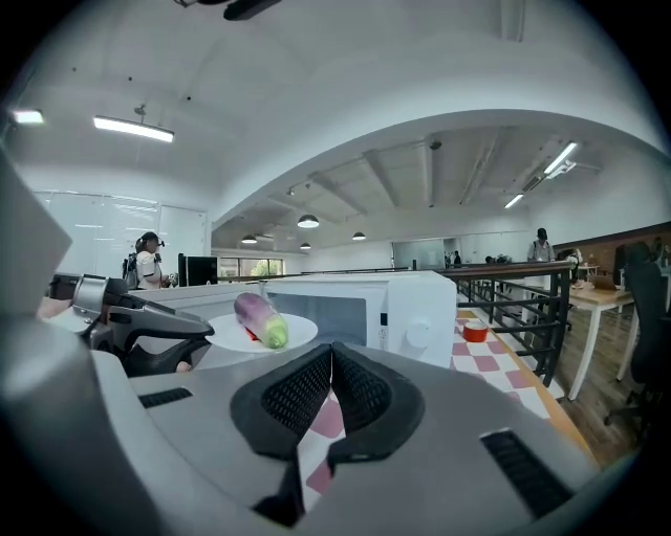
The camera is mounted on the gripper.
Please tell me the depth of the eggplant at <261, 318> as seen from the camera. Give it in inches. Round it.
~6 inches
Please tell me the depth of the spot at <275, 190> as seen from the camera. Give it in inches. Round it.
~77 inches
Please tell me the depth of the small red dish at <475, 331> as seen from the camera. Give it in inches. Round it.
~16 inches
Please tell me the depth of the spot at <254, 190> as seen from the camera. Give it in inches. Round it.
~78 inches
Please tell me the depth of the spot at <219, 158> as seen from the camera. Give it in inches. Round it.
~104 inches
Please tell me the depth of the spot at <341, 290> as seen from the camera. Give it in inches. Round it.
~12 inches
